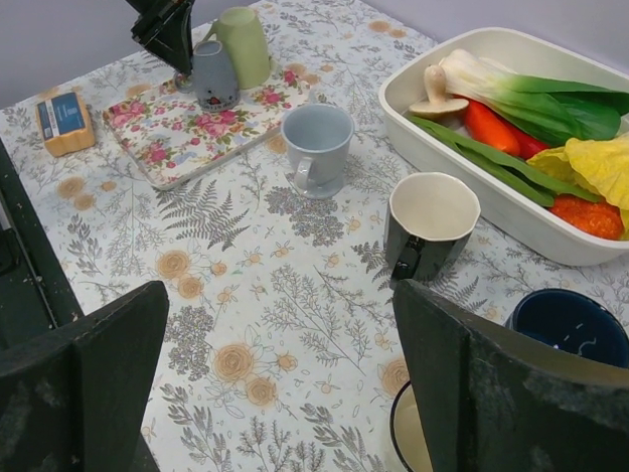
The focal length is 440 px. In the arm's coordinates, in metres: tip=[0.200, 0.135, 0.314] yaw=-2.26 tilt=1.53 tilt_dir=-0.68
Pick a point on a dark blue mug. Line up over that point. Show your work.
Dark blue mug: at (559, 316)
Going straight down, the gripper lands at: (303, 461)
Error right in the image ~ 0.238 m
Error up in the image ~ 0.106 m
Image right, in the arm's axes = (cos(yaw), sin(yaw)) = (cos(-2.26), sin(-2.26)) = (-0.636, -0.772)
Image up, in the arm's axes = (-sin(yaw), cos(yaw)) = (0.772, -0.636)
Move = error right * image right + error up * image up = 0.238 * (-0.636, -0.772) + 0.106 * (0.772, -0.636) = (-0.070, -0.251) m
Target = tip + move = (0.200, 0.135) + (-0.070, -0.251) = (0.130, -0.116) m
Distance to move = sqrt((-0.070)**2 + (-0.251)**2) = 0.261 m
Lined up to begin with (within 0.02 m)? 0.261 >= 0.02, so no
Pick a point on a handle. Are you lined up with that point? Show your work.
Handle: at (304, 169)
Going straight down, the gripper lands at: (303, 461)
Error right in the image ~ 0.010 m
Error up in the image ~ 0.279 m
Image right, in the arm's axes = (cos(yaw), sin(yaw)) = (cos(-2.26), sin(-2.26)) = (-0.636, -0.772)
Image up, in the arm's axes = (-sin(yaw), cos(yaw)) = (0.772, -0.636)
Move = error right * image right + error up * image up = 0.010 * (-0.636, -0.772) + 0.279 * (0.772, -0.636) = (0.209, -0.185) m
Target = tip + move = (0.200, 0.135) + (0.209, -0.185) = (0.409, -0.050) m
Distance to move = sqrt(0.209**2 + (-0.185)**2) = 0.279 m
Lined up (within 0.02 m)? 0.279 >= 0.02, so no
